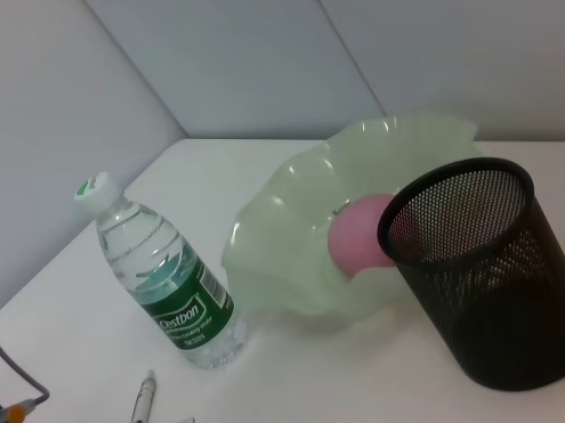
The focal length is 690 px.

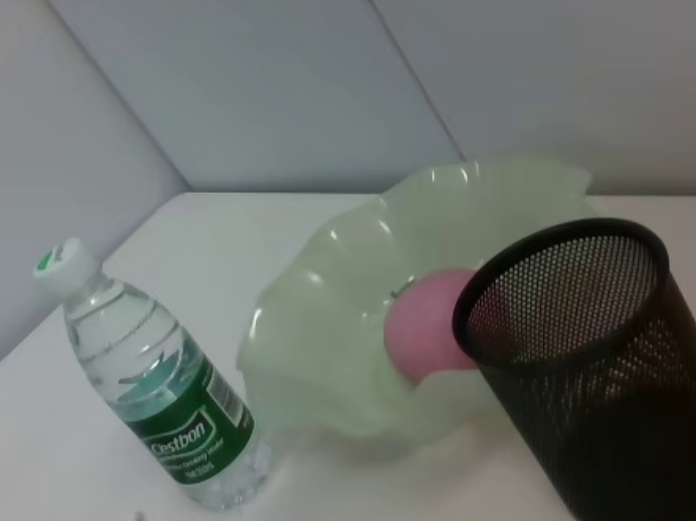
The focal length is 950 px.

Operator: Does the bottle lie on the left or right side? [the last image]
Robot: Left
